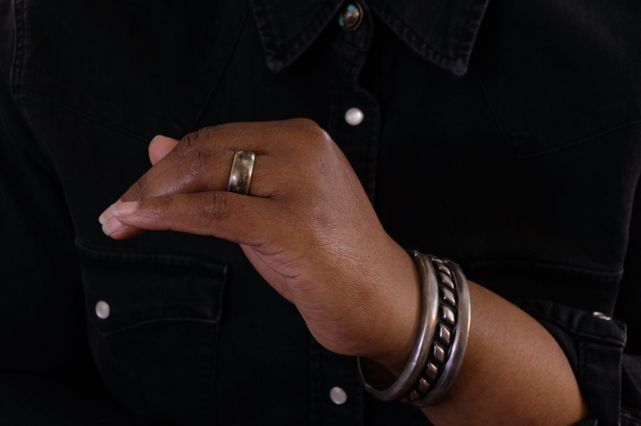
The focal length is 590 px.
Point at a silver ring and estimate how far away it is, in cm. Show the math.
Location: (241, 172)
Edges: (236, 193), (246, 150)
Apparent size = √((246 - 236)² + (193 - 150)²) = 44 px
Actual size ≈ 1.8 cm
Distance from the camera = focal length × actual size / apparent size = 590 × 1.8 / 44 = 24.1 cm
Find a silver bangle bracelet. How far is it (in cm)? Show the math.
Location: (434, 335)
Edges: (415, 405), (452, 261)
Apparent size = √((452 - 415)² + (405 - 261)²) = 149 px
Actual size ≈ 6.8 cm
Distance from the camera = focal length × actual size / apparent size = 590 × 6.8 / 149 = 26.9 cm
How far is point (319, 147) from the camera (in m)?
0.249
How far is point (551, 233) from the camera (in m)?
0.345
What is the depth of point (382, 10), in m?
0.320
